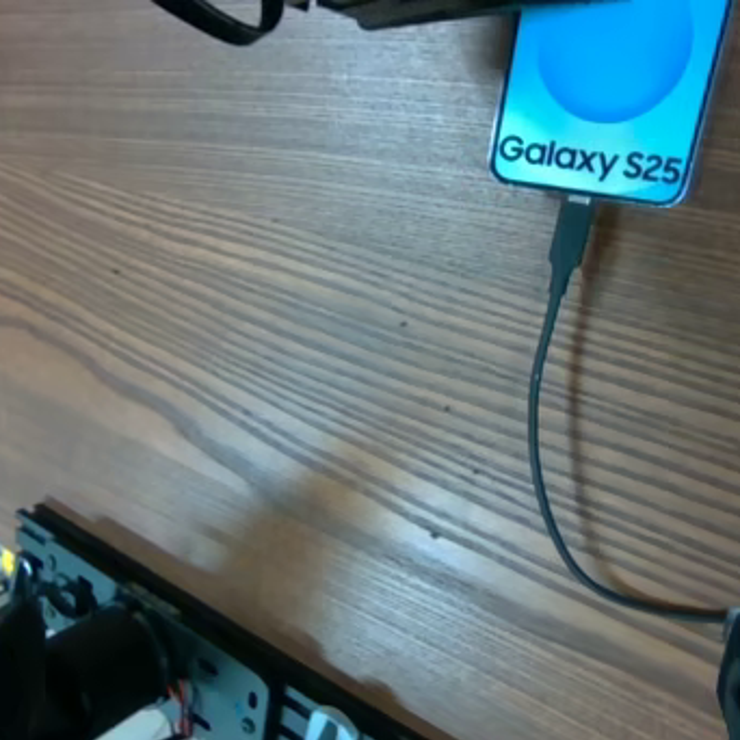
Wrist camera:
Q1. Am I to the right of the phone, meaning I should slide left? True or false?
A1. false

Q2. How far must I push the gripper forward so the fingertips line up with the phone? Roughly is fine. Tell me briefly.
A2. The phone: 20 cm.

Q3. What up/down adjustment of the end effector, in its own frame, centers it on the phone? Roughly is fine. Tell me briefly.
A3. That's 7 cm up, gripper frame.

